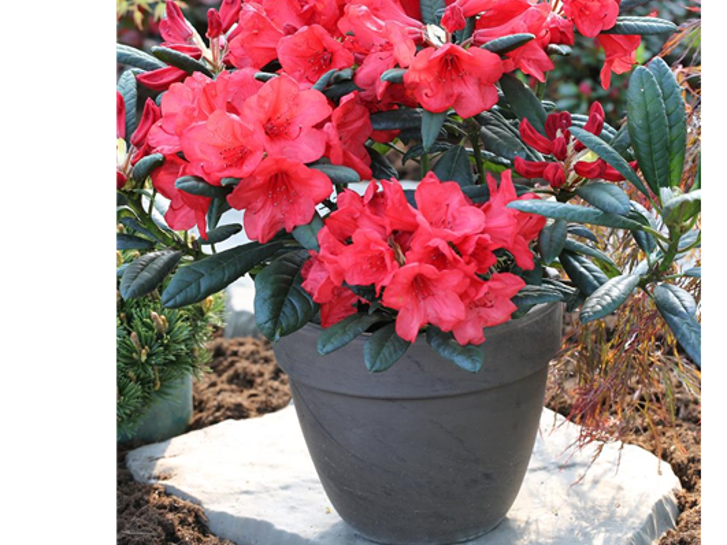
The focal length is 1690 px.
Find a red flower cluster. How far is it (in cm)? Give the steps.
Pixel: (423, 256)
Opposite edges: (303, 267), (530, 251)
Size in the image = √((530 - 303)² + (267 - 251)²) = 228 px
True size ≈ 16.6 cm
Distance from the camera = focal length · true size / size in the image = 1690 · 16.6 / 228 = 123.0 cm
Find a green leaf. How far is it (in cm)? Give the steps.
Pixel: (672, 118)
Opposite edges: (661, 59), (679, 185)
Size in the image = √((679 - 661)² + (185 - 59)²) = 127 px
True size ≈ 9.4 cm
Distance from the camera = focal length · true size / size in the image = 1690 · 9.4 / 127 = 125.1 cm
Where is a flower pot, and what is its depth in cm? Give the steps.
Pixel: (422, 429)
Opposite edges: (310, 451), (542, 407)
Size in the image = √((542 - 310)² + (451 - 407)²) = 236 px
True size ≈ 19.6 cm
Distance from the camera = focal length · true size / size in the image = 1690 · 19.6 / 236 = 140.4 cm
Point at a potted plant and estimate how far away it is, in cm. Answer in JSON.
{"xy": [385, 251], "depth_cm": 122.0}
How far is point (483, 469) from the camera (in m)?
1.417
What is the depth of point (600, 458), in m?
1.586
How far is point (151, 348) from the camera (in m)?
1.643
